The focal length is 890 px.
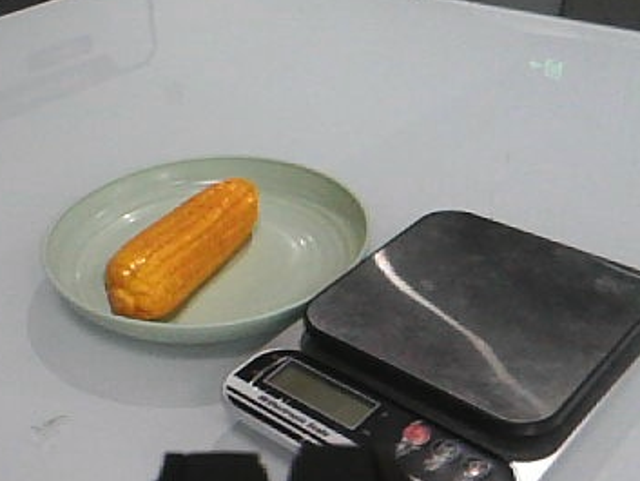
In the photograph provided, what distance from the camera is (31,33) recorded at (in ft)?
3.135

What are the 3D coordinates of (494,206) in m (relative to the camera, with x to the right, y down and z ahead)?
(0.118, -0.023, 0.619)

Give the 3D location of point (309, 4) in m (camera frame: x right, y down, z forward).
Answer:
(-0.013, -0.263, 1.013)

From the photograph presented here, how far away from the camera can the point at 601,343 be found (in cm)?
42.5

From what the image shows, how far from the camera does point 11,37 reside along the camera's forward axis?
0.952 meters

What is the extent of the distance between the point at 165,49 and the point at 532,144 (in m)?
0.397

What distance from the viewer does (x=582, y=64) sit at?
0.830 metres

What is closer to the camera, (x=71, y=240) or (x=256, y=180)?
(x=71, y=240)

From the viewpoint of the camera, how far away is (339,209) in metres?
0.581

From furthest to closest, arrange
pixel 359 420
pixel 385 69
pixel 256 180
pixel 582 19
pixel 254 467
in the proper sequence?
1. pixel 582 19
2. pixel 385 69
3. pixel 256 180
4. pixel 359 420
5. pixel 254 467

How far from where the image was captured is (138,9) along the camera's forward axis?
1016 mm

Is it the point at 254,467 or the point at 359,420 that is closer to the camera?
the point at 254,467

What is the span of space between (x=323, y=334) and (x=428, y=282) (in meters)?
0.069

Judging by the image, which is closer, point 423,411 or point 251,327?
point 423,411

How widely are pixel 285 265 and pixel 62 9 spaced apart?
0.621m

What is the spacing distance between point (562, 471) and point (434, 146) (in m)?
0.341

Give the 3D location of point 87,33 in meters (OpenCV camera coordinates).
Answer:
(-0.249, -0.222, 0.955)

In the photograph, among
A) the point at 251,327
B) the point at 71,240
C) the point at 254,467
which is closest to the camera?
the point at 254,467

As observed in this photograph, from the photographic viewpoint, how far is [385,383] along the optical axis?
0.422 metres

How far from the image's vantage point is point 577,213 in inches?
23.93

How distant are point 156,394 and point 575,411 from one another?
20.5cm

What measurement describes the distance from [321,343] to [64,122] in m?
0.415

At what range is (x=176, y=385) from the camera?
46.4 centimetres
